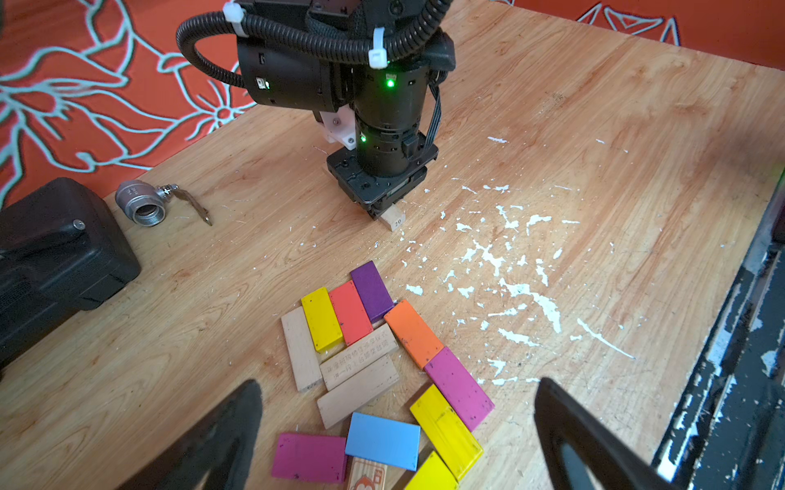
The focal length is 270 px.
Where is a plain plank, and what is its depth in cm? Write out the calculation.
Position in the image: (299, 347)
Edges: (293, 310), (311, 386)
Size in the image = √((311 − 293)² + (386 − 310)²) = 78 px
Physical size ≈ 7.5 cm
Distance from the camera = focal length × physical size / size in the image = 270 × 7.5 / 78 = 26.0 cm
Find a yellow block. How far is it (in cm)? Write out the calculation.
Position in the image: (322, 317)
Edges: (313, 292), (331, 348)
Size in the image = √((331 − 313)² + (348 − 292)²) = 59 px
Physical size ≈ 6.1 cm
Distance from the camera = focal length × physical size / size in the image = 270 × 6.1 / 59 = 27.9 cm
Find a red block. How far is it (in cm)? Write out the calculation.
Position in the image: (351, 312)
Edges: (338, 287), (360, 338)
Size in the image = √((360 − 338)² + (338 − 287)²) = 56 px
Physical size ≈ 5.8 cm
Distance from the camera = focal length × physical size / size in the image = 270 × 5.8 / 56 = 28.0 cm
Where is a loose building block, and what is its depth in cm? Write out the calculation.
Position in the image: (359, 396)
Edges: (321, 415), (394, 366)
Size in the image = √((394 − 321)² + (415 − 366)²) = 88 px
Physical size ≈ 7.6 cm
Distance from the camera = focal length × physical size / size in the image = 270 × 7.6 / 88 = 23.3 cm
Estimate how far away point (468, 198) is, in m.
0.36
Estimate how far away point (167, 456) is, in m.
0.06
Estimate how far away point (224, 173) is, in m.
0.44
